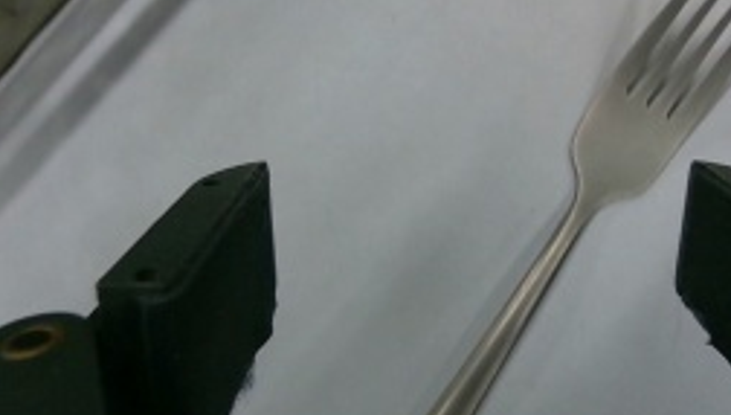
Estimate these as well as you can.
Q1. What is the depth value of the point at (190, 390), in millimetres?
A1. Around 72 mm.

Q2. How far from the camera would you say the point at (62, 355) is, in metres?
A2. Around 0.067 m.

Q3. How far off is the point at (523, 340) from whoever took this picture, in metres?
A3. Around 0.152 m.

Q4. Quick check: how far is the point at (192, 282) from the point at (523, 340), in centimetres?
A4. Around 10.1 cm.

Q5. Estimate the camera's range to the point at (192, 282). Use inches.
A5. Around 2.8 in.

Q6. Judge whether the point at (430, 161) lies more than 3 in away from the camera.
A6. Yes.

